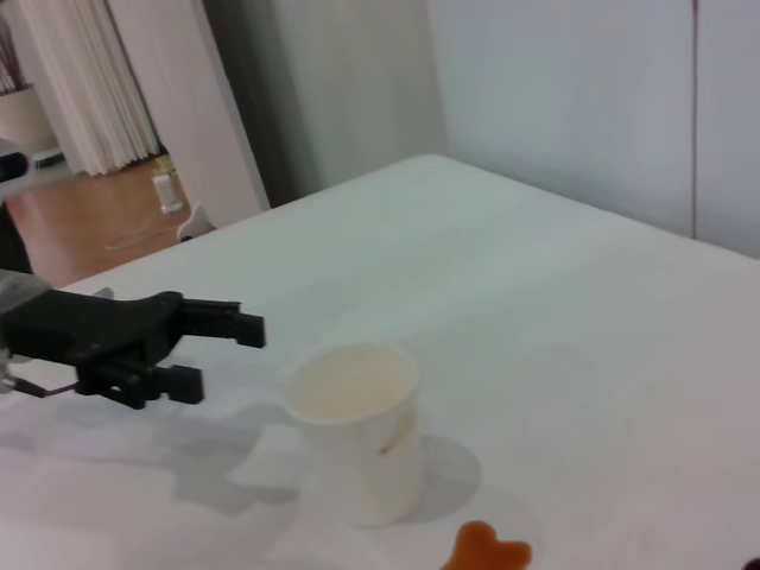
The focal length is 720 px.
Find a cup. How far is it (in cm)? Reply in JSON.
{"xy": [356, 428], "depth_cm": 35.6}
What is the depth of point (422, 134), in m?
1.21
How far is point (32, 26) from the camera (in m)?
2.85
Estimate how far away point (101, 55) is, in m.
3.03
